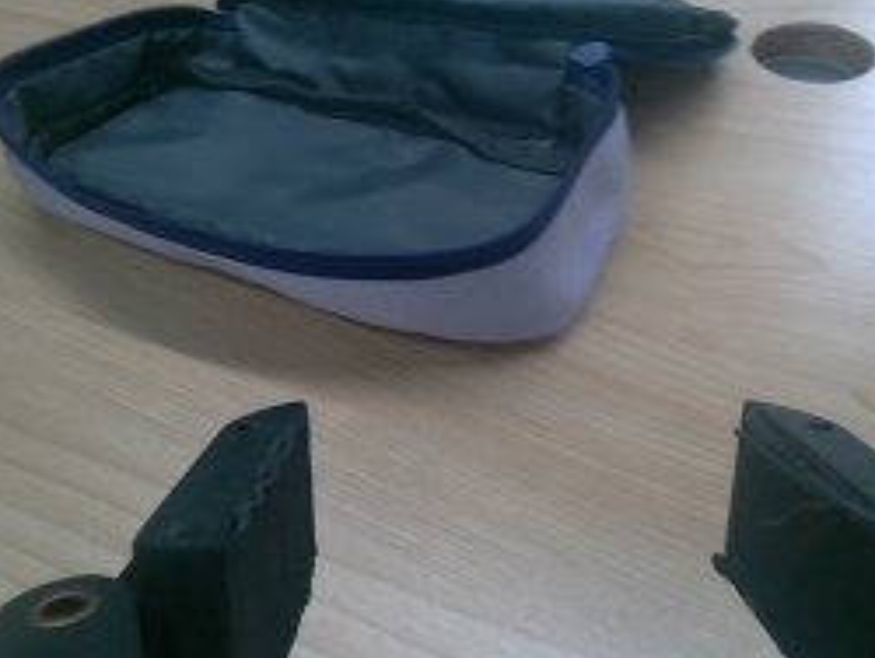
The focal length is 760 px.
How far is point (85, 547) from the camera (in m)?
0.198
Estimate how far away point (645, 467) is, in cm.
20.1
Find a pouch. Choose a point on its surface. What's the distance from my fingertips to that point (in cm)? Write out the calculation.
Where the fingertips would meet: at (517, 456), depth ≈ 11.2 cm
Pouch: at (358, 145), depth ≈ 28.5 cm
Ahead = object depth − fingertip depth = 28.5 − 11.2 = 17.3 cm
Right of the fingertips ≈ -4.6 cm
Down from the fingertips ≈ -10.7 cm
Distance = √(ahead² + right² + down²) = √(17.3² + (-4.6)² + (-10.7)²) = 20.9 cm
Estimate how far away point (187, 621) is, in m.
0.070
